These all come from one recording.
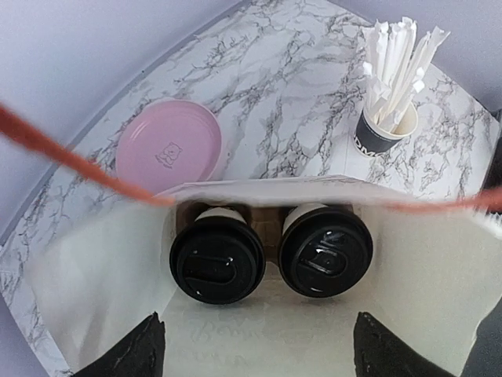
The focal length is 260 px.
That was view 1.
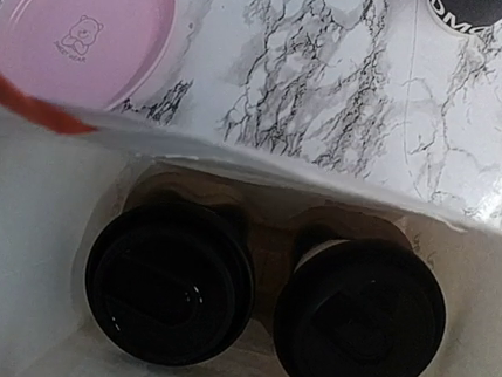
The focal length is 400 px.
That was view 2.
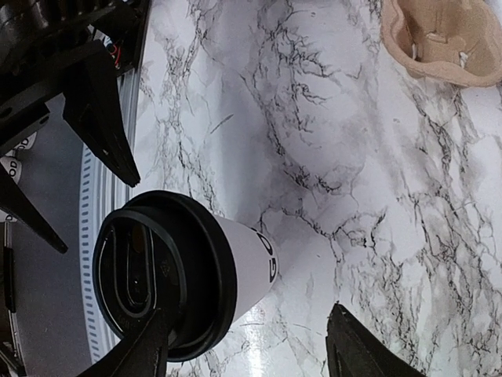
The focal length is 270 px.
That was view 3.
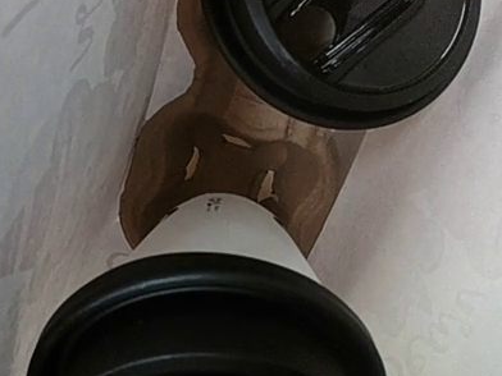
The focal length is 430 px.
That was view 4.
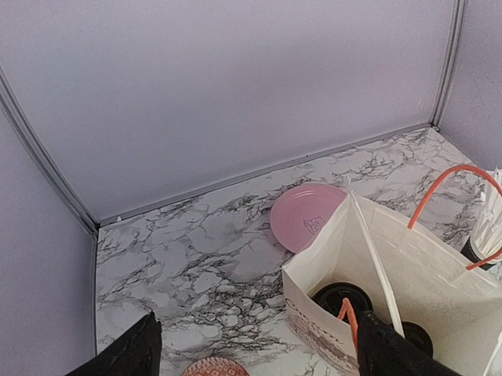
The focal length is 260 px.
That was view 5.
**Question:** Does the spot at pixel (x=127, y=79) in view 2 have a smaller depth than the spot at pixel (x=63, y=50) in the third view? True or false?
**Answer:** false

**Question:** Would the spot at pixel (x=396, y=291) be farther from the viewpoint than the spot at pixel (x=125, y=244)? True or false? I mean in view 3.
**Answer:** true

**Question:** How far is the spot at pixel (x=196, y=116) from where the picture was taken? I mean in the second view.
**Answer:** 324 mm

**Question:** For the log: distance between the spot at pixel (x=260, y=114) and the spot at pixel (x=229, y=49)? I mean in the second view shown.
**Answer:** 65 mm

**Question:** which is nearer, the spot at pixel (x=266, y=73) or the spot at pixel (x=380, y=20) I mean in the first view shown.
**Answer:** the spot at pixel (x=266, y=73)

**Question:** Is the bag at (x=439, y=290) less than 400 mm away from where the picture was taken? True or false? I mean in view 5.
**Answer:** true

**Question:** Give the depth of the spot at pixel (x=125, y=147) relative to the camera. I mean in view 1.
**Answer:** 440 mm

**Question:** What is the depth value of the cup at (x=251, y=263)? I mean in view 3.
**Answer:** 140 mm

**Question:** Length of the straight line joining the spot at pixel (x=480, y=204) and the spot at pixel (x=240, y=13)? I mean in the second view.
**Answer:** 268 mm

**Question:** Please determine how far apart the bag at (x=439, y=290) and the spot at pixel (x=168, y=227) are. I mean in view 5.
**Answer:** 560 mm

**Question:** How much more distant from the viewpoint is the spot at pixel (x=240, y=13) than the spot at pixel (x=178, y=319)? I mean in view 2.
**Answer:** 154 mm

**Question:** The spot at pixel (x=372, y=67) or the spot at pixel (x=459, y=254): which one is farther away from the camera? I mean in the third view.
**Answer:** the spot at pixel (x=372, y=67)

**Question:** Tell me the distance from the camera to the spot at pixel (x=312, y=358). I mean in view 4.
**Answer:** 76 mm

